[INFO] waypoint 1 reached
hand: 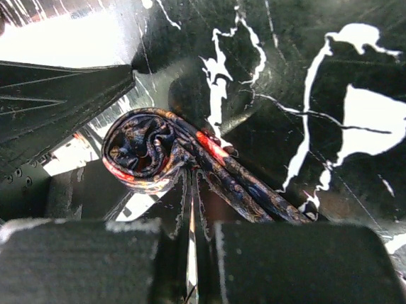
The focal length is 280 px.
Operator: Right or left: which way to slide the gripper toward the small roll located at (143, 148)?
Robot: Left.
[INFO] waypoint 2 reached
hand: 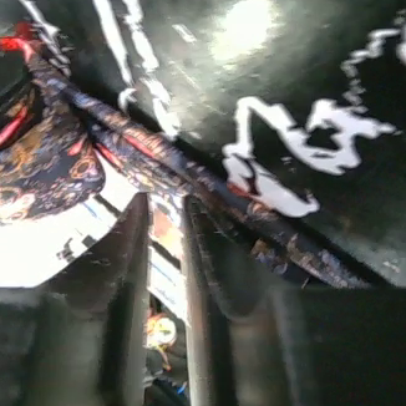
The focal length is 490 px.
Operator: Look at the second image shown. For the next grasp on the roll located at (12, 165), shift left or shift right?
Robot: Left.
